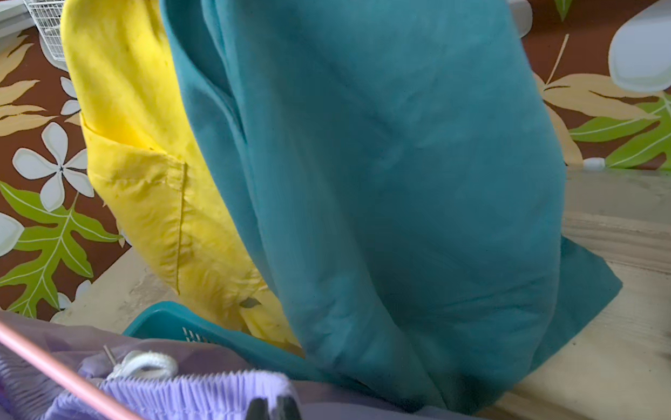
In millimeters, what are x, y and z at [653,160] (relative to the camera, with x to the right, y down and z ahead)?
(417, -62, 577)

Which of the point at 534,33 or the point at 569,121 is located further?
the point at 569,121

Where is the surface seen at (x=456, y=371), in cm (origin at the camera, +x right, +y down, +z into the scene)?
(8.1, 10.5, 27.4)

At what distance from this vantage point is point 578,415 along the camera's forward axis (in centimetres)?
33.8

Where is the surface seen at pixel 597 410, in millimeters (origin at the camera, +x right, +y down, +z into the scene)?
(209, 154, 343)

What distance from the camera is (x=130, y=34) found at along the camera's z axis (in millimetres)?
132

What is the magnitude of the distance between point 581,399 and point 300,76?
373 mm

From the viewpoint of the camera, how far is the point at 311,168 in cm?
12.1

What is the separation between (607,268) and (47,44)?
0.807 m

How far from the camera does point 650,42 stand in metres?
0.501

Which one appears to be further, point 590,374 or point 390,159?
point 590,374

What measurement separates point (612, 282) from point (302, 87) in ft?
1.399

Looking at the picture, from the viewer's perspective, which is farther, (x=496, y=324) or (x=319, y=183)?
(x=496, y=324)

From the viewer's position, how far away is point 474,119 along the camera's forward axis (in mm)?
131

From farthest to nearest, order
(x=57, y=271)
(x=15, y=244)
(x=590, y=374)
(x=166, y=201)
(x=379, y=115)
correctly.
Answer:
1. (x=57, y=271)
2. (x=15, y=244)
3. (x=590, y=374)
4. (x=166, y=201)
5. (x=379, y=115)

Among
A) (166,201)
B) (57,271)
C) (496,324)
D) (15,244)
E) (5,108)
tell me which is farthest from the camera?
(57,271)

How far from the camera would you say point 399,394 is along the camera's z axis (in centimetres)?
22.1

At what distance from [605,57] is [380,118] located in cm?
53.1

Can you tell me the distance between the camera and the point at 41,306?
22.92 inches

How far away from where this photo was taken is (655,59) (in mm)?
510

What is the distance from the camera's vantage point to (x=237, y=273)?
227 mm

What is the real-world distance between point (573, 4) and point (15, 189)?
2.768 feet
